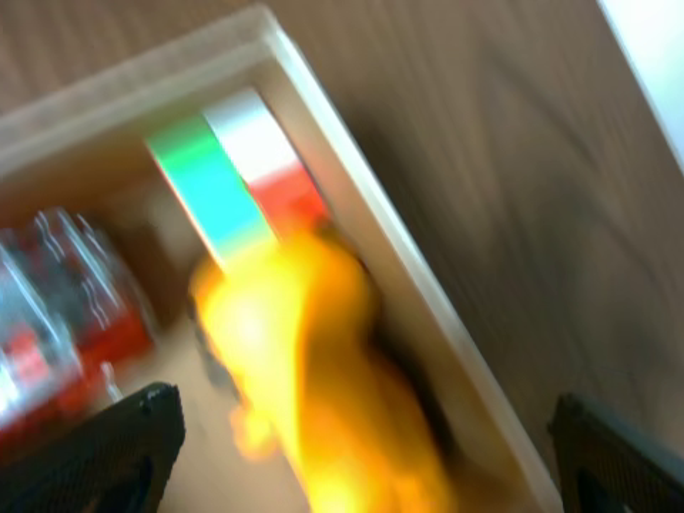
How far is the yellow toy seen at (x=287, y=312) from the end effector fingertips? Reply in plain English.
The gap between the jaw tips and the yellow toy seen at (x=287, y=312) is about 76 mm.
